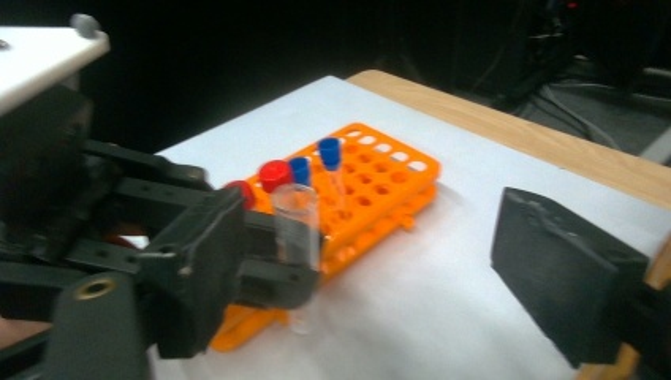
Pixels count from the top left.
What's the camera's distance to the point at (358, 216)? (in cm) -> approximately 27.8 cm
What's the as-the-crow-flies distance from the point at (391, 331) to the tube @ (296, 227)? (in cm) -> approximately 16.2 cm
Find the distance between the tube @ (296, 227) and the camera. (in cm) -> approximately 13.1 cm
Assess if the point at (391, 331) is at a larger distance from the camera than the point at (336, 29). -> no
Compute the depth of the point at (46, 230) in camera coordinates. (in cm) -> approximately 12.1 cm
checking depth order, the point at (652, 236) or the point at (500, 159) nearer the camera? -> the point at (652, 236)
Tell me the distance from the viewpoint to the point at (478, 319). (in cm) -> approximately 25.1 cm
Report the point-to-point distance between the point at (652, 236) and the point at (358, 216). (in cm) -> approximately 24.5 cm
